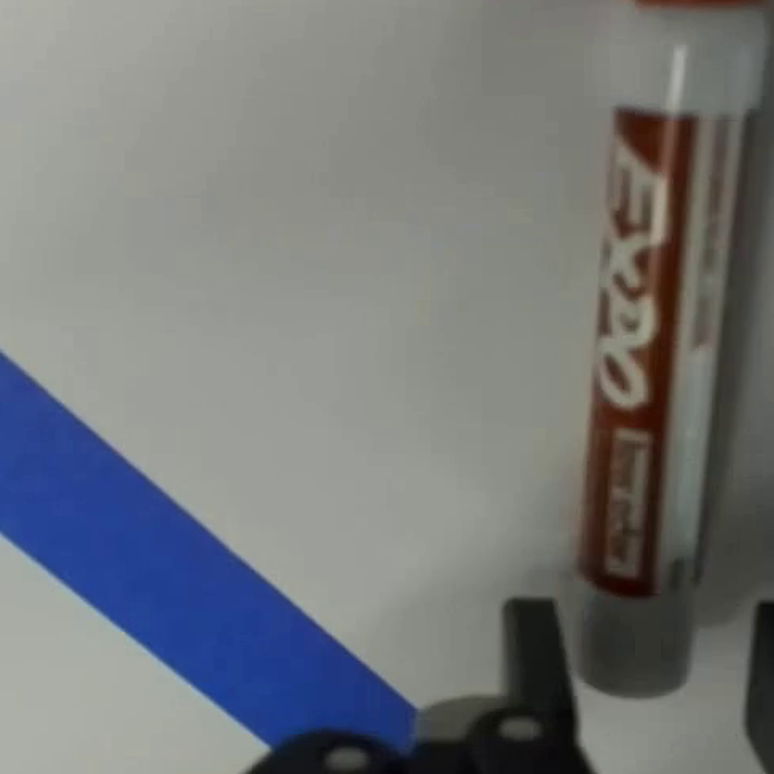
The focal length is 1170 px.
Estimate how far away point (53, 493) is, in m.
0.174
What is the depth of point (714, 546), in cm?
17.9
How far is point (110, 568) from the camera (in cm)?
18.1
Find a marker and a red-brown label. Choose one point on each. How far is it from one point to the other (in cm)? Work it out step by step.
Marker: pixel (661, 334), depth ≈ 15.0 cm
Red-brown label: pixel (624, 495), depth ≈ 16.2 cm
Gap across the image ≈ 2.0 cm
Depth gap = 16.2 - 15.0 = 1.2 cm
Distance = √(gap across the image² + depth gap²) = √(2.0² + 1.2²) = 2.3 cm
